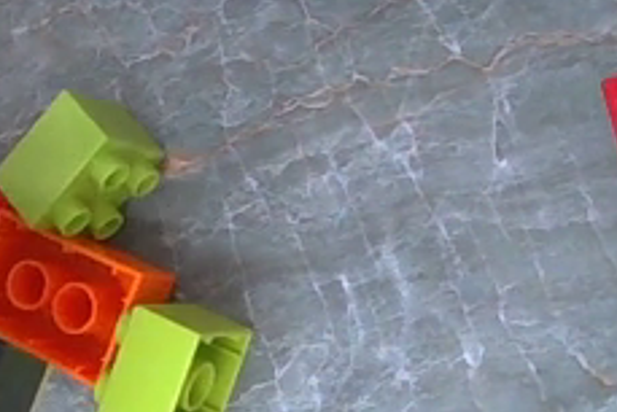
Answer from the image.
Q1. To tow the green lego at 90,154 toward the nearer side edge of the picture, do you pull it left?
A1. yes

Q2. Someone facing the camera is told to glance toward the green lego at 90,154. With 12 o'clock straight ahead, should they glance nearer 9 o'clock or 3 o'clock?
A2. 3 o'clock

